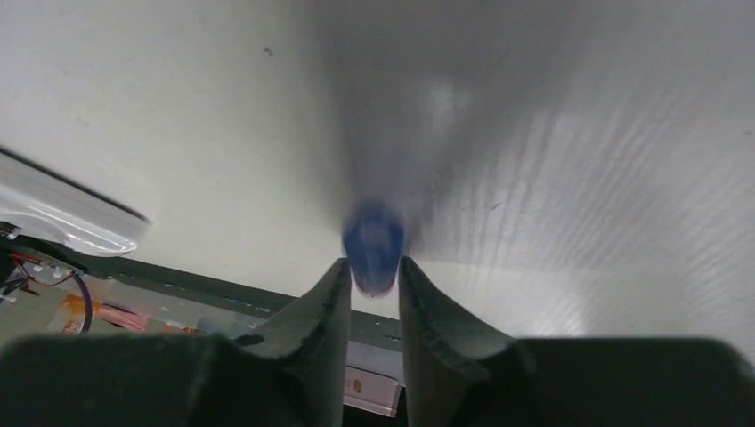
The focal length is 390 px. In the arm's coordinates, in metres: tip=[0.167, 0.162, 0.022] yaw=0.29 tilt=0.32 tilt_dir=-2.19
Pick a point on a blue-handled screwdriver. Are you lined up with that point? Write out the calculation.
Blue-handled screwdriver: at (374, 242)
Spot straight below the gripper: (375, 262)
Offset right in the image ≈ -0.001 m
Offset up in the image ≈ 0.011 m
Image right, in the arm's axes = (cos(yaw), sin(yaw)) = (cos(0.29), sin(0.29)) = (0.958, 0.286)
Image up, in the arm's axes = (-sin(yaw), cos(yaw)) = (-0.286, 0.958)
Move = offset right * image right + offset up * image up = -0.001 * (0.958, 0.286) + 0.011 * (-0.286, 0.958) = (-0.004, 0.010) m
Target = tip + move = (0.167, 0.162) + (-0.004, 0.010) = (0.163, 0.172) m
Distance to move = sqrt((-0.004)^2 + 0.010^2) = 0.011 m
Lined up (within 0.02 m)? 0.011 < 0.02, so yes
